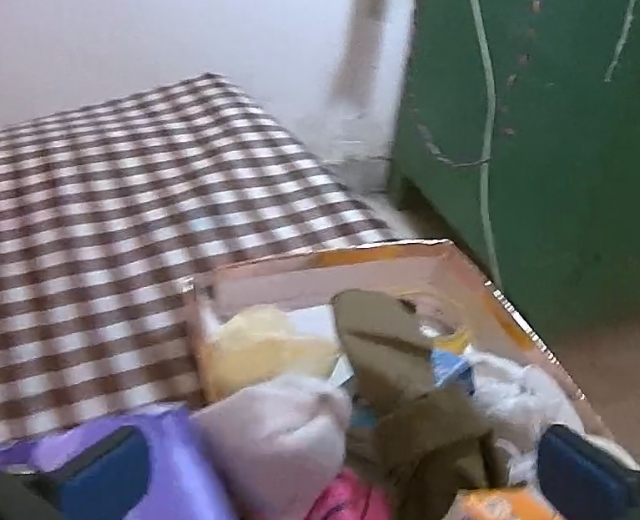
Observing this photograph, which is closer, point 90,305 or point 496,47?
point 90,305

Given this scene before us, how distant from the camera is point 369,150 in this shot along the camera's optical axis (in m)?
1.138

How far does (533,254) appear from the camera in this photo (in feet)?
2.716

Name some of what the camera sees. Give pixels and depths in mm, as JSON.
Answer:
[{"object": "purple packet", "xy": [173, 512], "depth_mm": 175}, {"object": "cardboard box", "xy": [331, 263], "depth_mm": 335}, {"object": "olive-brown sock", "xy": [415, 387], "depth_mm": 236}]

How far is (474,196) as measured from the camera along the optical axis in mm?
931

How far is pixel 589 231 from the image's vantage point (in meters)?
0.739

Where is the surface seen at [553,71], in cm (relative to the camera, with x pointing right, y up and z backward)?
(29.8, 24.6, -72.9)

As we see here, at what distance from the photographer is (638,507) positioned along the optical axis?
76mm

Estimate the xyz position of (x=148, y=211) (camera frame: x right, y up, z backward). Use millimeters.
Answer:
(-116, 33, -404)

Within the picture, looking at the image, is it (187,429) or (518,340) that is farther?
(518,340)

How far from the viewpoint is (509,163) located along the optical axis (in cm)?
84.6

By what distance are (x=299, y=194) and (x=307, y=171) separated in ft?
0.115

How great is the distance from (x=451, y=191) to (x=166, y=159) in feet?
2.029

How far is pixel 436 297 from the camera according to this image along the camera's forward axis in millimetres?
346

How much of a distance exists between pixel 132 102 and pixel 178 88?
5.0 cm

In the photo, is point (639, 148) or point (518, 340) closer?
point (518, 340)

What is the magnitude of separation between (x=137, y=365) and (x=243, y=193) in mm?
172

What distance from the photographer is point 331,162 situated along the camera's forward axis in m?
1.128
